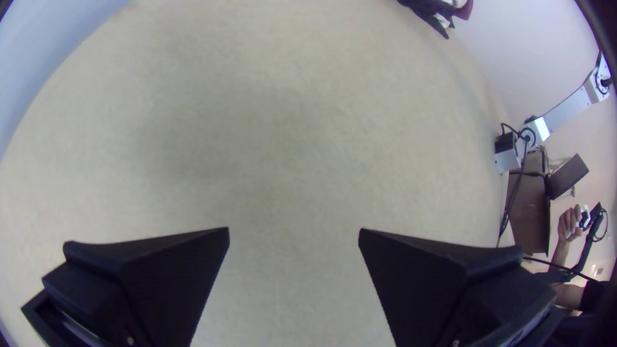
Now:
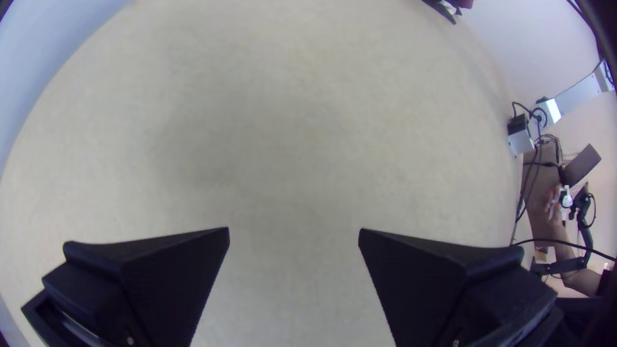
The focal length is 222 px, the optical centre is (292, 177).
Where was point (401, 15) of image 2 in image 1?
[395, 33]
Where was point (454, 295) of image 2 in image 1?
on the gripper
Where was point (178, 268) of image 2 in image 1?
on the gripper
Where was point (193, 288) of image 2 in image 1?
on the gripper
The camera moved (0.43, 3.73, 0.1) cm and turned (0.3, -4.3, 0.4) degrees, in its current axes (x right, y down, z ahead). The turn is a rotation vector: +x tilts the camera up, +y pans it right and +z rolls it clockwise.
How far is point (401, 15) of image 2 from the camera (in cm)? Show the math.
In image 1: (395, 33)
Lens distortion: too large to triangulate
Estimated depth ~ 27.8 cm
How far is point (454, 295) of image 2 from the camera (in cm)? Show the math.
In image 1: it moves with the camera, so can't triangulate
Estimated depth ~ 4.5 cm
